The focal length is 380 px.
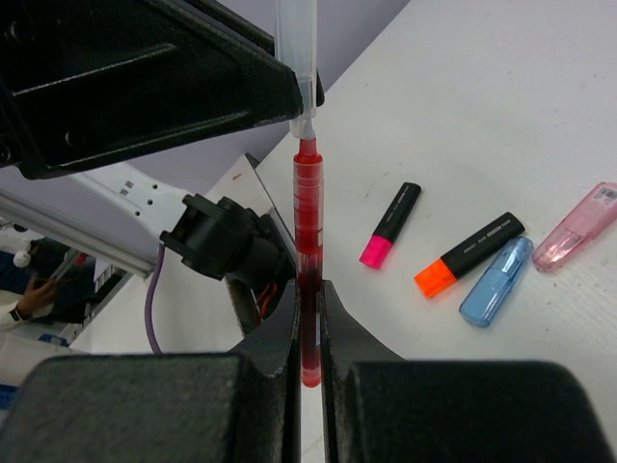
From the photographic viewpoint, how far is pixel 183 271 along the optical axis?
2.205 ft

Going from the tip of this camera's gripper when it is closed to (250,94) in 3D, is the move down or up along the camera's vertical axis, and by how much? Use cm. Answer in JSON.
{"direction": "up", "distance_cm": 5.5}

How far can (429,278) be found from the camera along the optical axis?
0.351 metres

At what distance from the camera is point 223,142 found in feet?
2.273

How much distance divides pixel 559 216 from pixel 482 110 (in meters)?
0.163

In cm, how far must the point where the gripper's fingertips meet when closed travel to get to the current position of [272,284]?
34.3

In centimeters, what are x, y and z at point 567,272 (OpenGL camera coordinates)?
(19.7, -2.7, -29.4)

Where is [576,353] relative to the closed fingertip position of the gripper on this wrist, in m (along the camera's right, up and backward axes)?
(0.187, -0.065, -0.117)

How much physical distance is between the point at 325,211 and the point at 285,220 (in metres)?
0.076

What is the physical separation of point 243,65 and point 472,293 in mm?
288

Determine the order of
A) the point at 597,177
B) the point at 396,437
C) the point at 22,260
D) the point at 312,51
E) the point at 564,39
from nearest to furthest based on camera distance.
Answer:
the point at 396,437
the point at 312,51
the point at 597,177
the point at 564,39
the point at 22,260

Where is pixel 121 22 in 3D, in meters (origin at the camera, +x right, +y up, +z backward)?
(-0.050, 0.055, -0.096)

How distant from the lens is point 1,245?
1.227 meters

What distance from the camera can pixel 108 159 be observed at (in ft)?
0.375

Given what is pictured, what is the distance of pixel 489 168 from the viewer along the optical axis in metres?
0.381

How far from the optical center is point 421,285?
35.3cm

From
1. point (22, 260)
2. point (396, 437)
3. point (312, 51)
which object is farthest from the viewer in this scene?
point (22, 260)

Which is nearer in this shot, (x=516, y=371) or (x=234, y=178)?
(x=516, y=371)

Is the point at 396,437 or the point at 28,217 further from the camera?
the point at 28,217

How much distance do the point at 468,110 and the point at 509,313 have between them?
0.800ft

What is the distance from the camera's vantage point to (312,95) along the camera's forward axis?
0.103 meters

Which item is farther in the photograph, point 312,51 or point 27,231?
point 27,231

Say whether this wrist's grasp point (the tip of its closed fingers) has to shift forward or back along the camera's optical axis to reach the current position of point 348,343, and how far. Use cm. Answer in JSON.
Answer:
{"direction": "back", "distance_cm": 6.2}

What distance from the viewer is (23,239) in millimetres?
1279

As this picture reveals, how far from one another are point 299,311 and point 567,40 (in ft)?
1.461

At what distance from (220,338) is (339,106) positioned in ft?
1.300

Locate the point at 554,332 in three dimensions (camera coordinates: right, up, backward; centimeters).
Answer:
(17.9, -7.1, -28.1)
